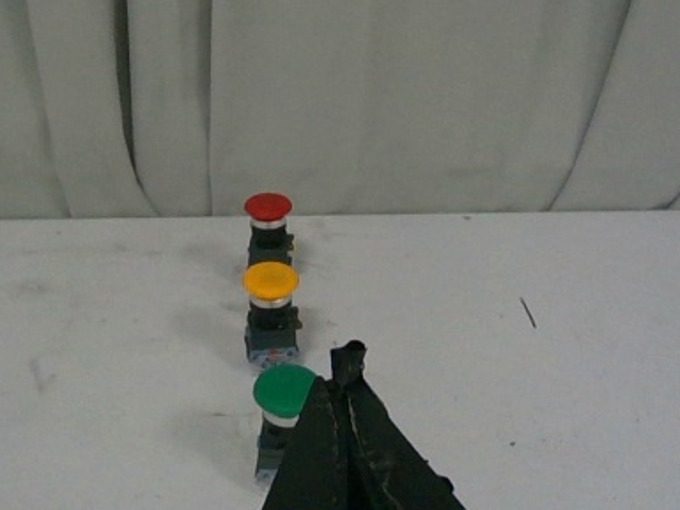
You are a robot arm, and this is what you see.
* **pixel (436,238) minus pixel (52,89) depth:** 9 cm.
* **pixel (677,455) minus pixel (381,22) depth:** -11 cm.
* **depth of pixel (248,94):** 61 cm.
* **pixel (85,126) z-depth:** 61 cm.
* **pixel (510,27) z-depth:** 60 cm.
